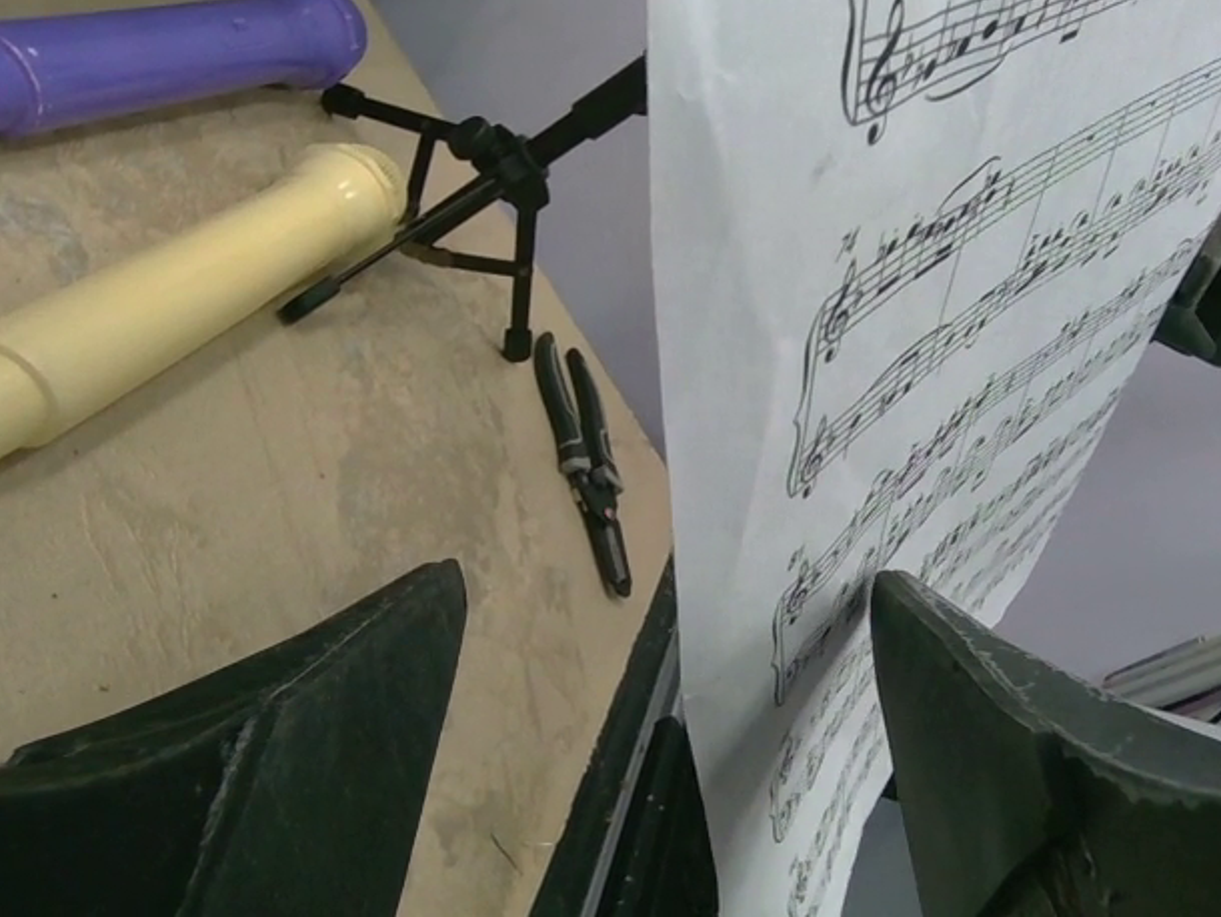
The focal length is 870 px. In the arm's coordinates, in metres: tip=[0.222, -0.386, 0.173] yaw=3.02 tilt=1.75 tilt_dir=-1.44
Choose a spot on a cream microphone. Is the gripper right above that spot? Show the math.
Cream microphone: at (33, 375)
Going straight down, the gripper lands at: (665, 583)
Offset right in the picture ≈ -0.091 m
Offset up in the picture ≈ 0.074 m
Picture right, in the arm's axes = (cos(yaw), sin(yaw)) = (cos(3.02), sin(3.02)) = (-0.993, 0.121)
Picture up, in the arm's axes = (-sin(yaw), cos(yaw)) = (-0.121, -0.993)
Move = offset right × picture right + offset up × picture up = -0.091 × (-0.993, 0.121) + 0.074 × (-0.121, -0.993) = (0.081, -0.084) m
New position = tip + move = (0.222, -0.386) + (0.081, -0.084) = (0.303, -0.470) m
Distance to move = √(0.081² + (-0.084)²) = 0.117 m
Lined up (within 0.02 m)? 0.117 ≥ 0.02, so no
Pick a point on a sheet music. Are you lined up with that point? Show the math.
Sheet music: at (959, 131)
Going straight down, the gripper lands at: (665, 583)
Offset right in the picture ≈ -0.043 m (as if seen from straight overhead; perspective puts the point's pixel right of the landing spot)
Offset up in the picture ≈ -0.015 m (as if seen from straight overhead; perspective puts the point's pixel above the landing spot)
Picture right, in the arm's axes = (cos(yaw), sin(yaw)) = (cos(3.02), sin(3.02)) = (-0.993, 0.121)
Picture up, in the arm's axes = (-sin(yaw), cos(yaw)) = (-0.121, -0.993)
Move = offset right × picture right + offset up × picture up = -0.043 × (-0.993, 0.121) + (-0.015) × (-0.121, -0.993) = (0.045, 0.010) m
New position = tip + move = (0.222, -0.386) + (0.045, 0.010) = (0.267, -0.376) m
Distance to move = √(0.045² + 0.010²) = 0.046 m
Lined up (within 0.02 m)? 0.046 ≥ 0.02, so no
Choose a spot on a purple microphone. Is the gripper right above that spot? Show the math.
Purple microphone: at (15, 77)
Going straight down, the gripper lands at: (665, 583)
Offset right in the picture ≈ -0.157 m
Offset up in the picture ≈ 0.149 m
Picture right, in the arm's axes = (cos(yaw), sin(yaw)) = (cos(3.02), sin(3.02)) = (-0.993, 0.121)
Picture up, in the arm's axes = (-sin(yaw), cos(yaw)) = (-0.121, -0.993)
Move = offset right × picture right + offset up × picture up = -0.157 × (-0.993, 0.121) + 0.149 × (-0.121, -0.993) = (0.138, -0.167) m
New position = tip + move = (0.222, -0.386) + (0.138, -0.167) = (0.360, -0.553) m
Distance to move = √(0.138² + (-0.167)²) = 0.217 m
Lined up (within 0.02 m)? 0.217 ≥ 0.02, so no
